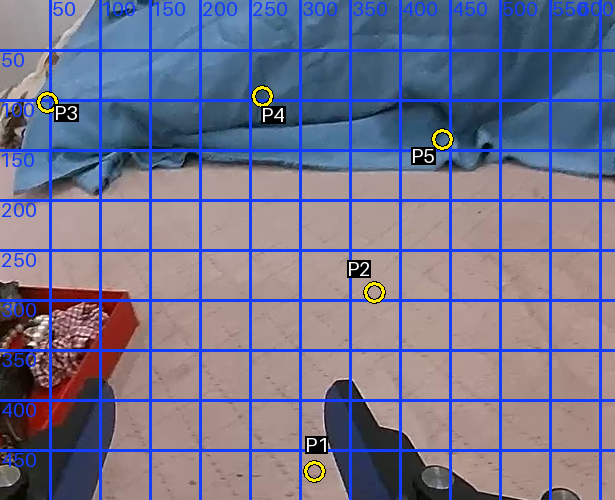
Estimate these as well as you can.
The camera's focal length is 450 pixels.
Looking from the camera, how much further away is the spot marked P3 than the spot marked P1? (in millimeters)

Roughly 419 mm.

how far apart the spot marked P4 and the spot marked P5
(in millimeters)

Roughly 252 mm.

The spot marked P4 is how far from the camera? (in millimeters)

Roughly 599 mm.

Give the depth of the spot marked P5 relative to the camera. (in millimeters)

Roughly 581 mm.

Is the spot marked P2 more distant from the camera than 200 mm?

Yes.

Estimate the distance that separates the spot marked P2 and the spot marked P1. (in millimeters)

Roughly 171 mm.

